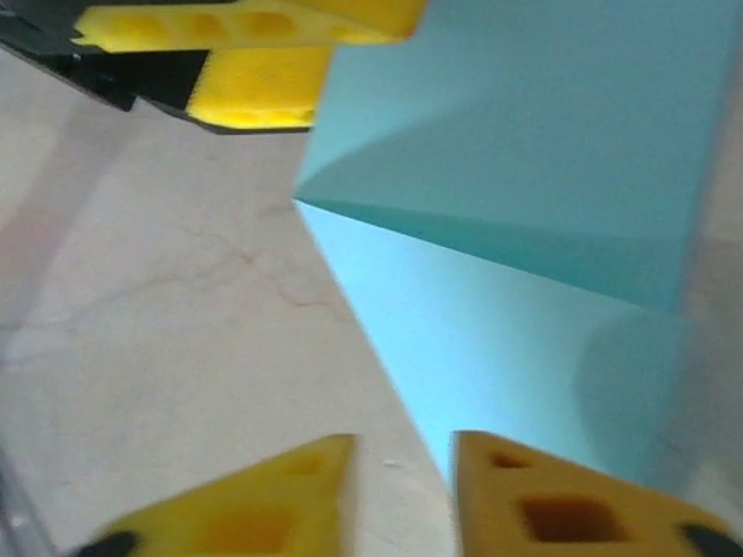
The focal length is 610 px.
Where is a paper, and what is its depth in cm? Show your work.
Pixel: (504, 171)
Edges: (314, 132), (698, 206)
Size in pixels = √((698 − 314)² + (206 − 132)²) = 391 px
Physical size ≈ 9.4 cm
Depth = focal length × physical size ÷ size in pixels = 610 × 9.4 ÷ 391 = 14.7 cm
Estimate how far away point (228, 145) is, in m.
0.252
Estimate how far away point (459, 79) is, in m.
0.144
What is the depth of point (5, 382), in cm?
31.2
